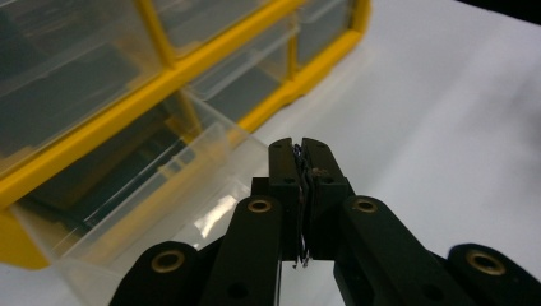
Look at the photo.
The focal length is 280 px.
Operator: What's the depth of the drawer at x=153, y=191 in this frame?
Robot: 6.8 in
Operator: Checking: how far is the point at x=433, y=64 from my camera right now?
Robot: 13.5 in
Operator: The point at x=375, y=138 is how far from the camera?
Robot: 11.3 in
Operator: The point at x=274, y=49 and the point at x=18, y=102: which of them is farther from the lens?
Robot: the point at x=274, y=49
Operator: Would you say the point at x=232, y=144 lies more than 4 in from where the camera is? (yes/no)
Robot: yes
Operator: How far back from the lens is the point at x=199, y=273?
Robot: 2.4 in
